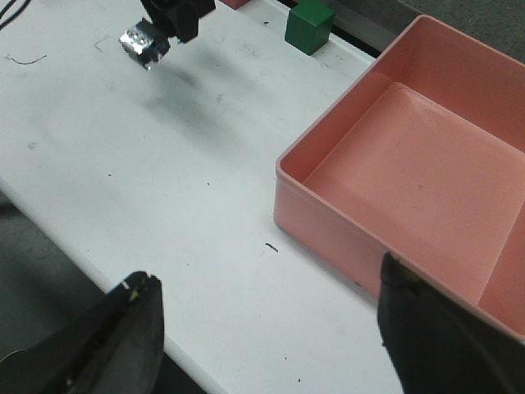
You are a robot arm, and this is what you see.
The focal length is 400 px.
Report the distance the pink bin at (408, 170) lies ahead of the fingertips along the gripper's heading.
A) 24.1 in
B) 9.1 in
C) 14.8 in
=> C
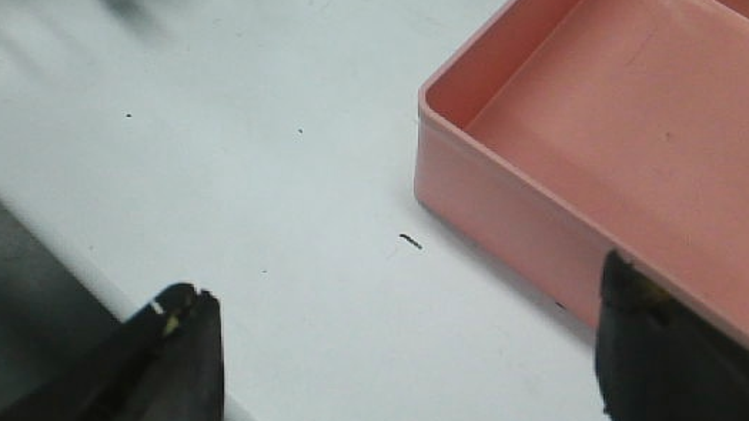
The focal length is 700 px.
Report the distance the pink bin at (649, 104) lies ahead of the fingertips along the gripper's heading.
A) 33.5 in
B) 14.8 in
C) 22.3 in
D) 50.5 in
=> B
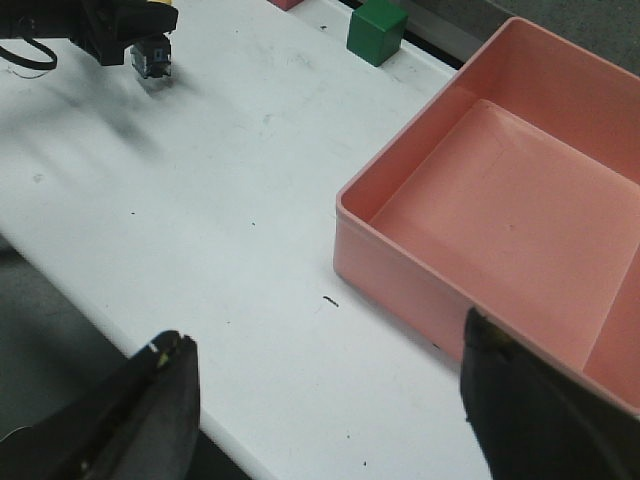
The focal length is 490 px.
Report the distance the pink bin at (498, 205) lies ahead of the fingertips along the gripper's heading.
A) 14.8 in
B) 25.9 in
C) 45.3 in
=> A
